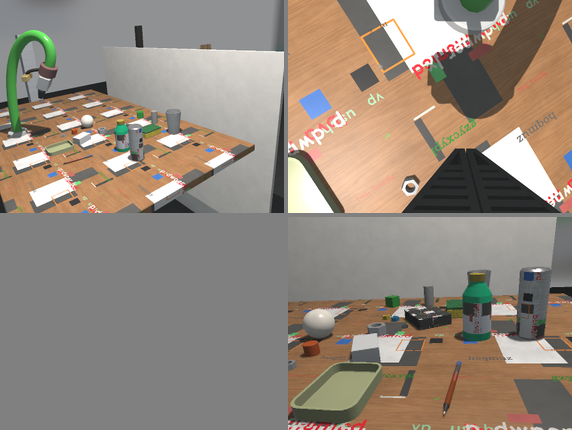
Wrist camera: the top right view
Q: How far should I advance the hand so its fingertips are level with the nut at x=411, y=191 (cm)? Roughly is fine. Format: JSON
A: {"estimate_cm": 13}
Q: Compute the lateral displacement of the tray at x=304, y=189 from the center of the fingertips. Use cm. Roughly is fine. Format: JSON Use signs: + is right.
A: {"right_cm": -17}
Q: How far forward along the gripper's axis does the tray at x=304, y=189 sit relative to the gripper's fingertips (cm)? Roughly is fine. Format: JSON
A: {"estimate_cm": 11}
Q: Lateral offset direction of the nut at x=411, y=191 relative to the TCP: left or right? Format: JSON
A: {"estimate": "left"}
